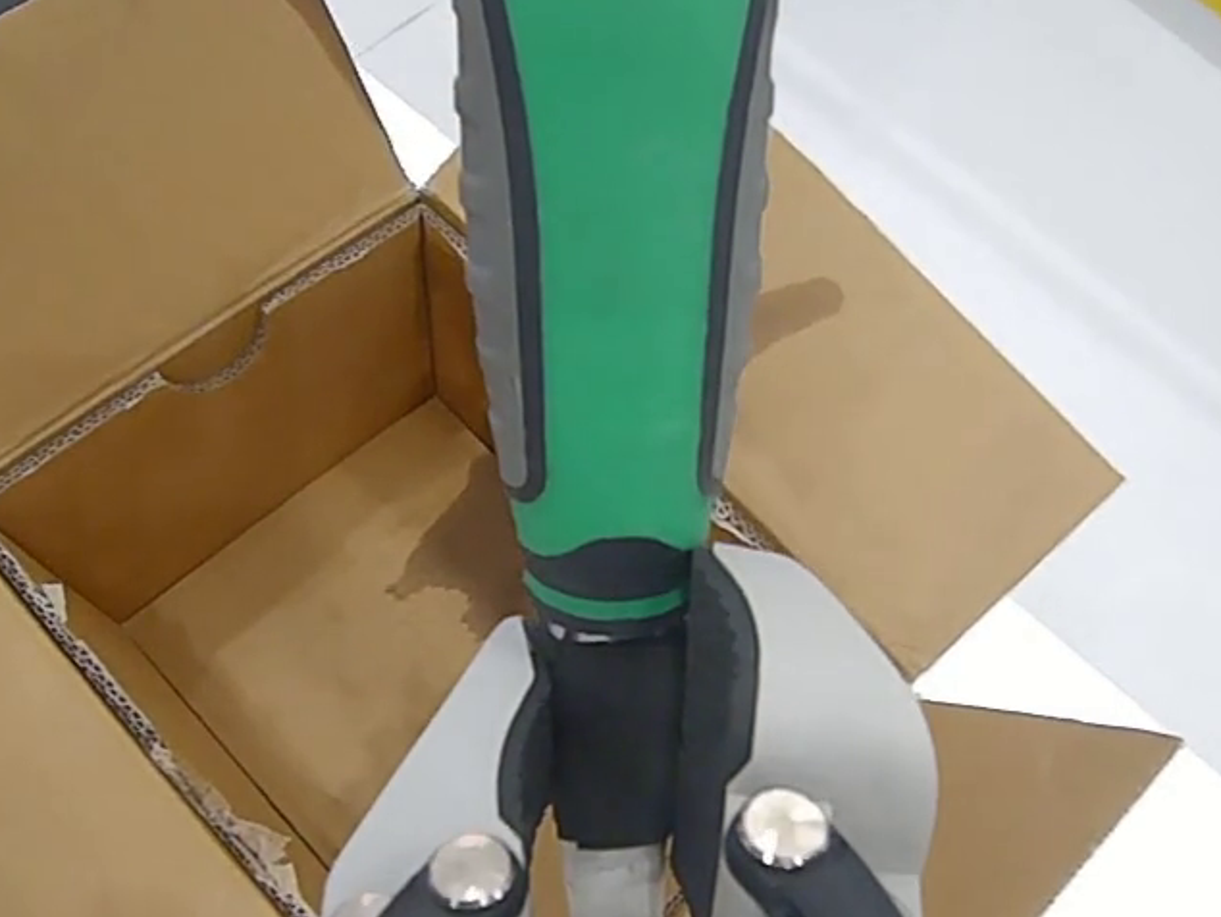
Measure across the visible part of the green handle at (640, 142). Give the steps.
True size ≈ 2.8 cm
Opposite edges: (465, 142), (763, 142)
Size in pixels = 763 - 465 = 298 px
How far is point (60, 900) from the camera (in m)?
0.292
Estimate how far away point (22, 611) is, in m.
0.327
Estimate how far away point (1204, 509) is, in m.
1.392
